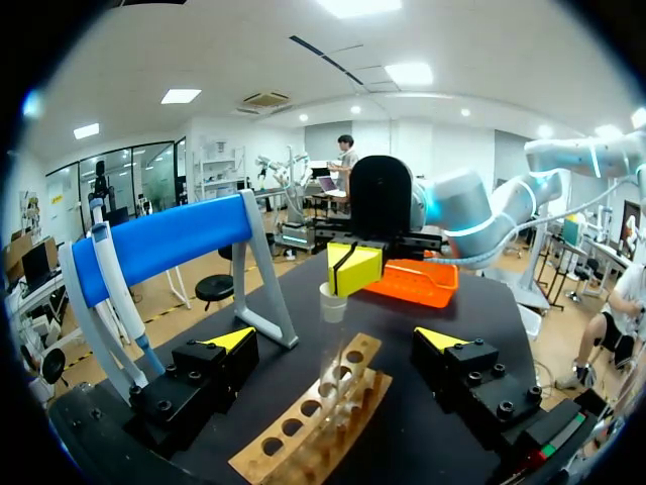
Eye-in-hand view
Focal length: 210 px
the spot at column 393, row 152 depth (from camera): 15.9 feet.
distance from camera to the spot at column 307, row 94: 10.6 feet.
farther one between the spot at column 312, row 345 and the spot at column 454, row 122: The spot at column 454, row 122.
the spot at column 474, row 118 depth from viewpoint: 10.3 feet.
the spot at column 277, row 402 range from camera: 0.8 feet.
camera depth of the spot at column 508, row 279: 6.1 feet.
